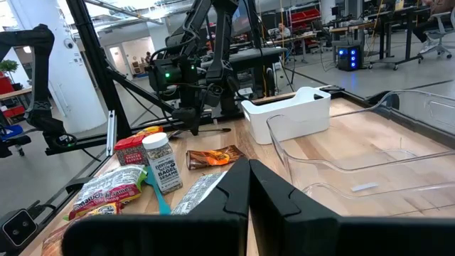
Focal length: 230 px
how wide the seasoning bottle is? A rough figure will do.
About 4 centimeters
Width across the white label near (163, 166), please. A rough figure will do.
About 4 centimeters
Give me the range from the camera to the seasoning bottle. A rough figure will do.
About 41 centimeters
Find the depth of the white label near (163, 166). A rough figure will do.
About 42 centimeters
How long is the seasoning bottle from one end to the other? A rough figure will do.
About 11 centimeters
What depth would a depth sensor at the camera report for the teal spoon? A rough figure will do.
About 39 centimeters
